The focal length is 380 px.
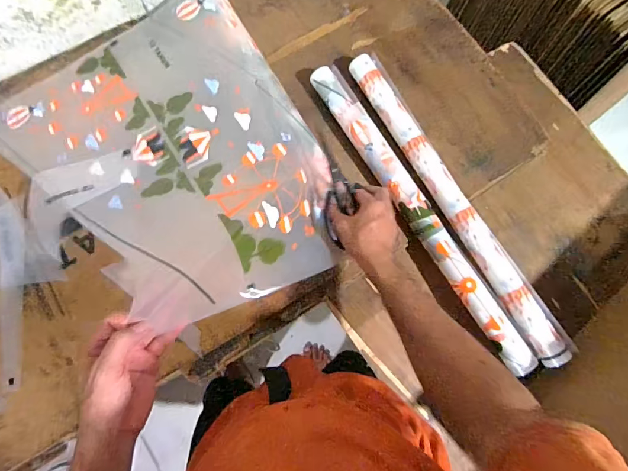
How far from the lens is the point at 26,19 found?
64.8 centimetres

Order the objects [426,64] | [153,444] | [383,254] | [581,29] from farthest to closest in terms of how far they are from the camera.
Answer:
[153,444]
[581,29]
[426,64]
[383,254]

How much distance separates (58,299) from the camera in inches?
24.42

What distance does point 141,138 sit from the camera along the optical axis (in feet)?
2.024

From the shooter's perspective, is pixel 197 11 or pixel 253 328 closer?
pixel 253 328

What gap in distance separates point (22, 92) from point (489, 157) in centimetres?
86.2

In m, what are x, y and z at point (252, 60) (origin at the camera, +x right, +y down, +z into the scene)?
(-0.106, -0.302, 0.655)

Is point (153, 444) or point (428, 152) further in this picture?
point (153, 444)

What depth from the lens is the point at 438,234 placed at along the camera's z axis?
61.5 centimetres

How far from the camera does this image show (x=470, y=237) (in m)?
0.619

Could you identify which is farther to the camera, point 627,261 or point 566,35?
point 566,35

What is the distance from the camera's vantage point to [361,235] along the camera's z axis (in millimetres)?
517

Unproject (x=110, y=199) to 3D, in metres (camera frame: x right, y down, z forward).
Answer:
(-0.297, -0.052, 0.556)

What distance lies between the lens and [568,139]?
711 mm

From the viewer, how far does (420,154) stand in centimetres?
64.7

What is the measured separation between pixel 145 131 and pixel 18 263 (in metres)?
0.302

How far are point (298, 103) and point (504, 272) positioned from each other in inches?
18.16

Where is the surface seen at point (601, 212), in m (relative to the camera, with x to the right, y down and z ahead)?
(0.523, -0.042, 0.691)

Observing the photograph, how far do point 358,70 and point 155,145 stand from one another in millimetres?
377

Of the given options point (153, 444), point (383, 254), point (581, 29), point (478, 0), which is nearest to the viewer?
point (383, 254)

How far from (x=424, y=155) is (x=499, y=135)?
0.159 metres

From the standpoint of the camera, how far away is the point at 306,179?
0.582 meters

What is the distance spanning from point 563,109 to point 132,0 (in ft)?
2.781
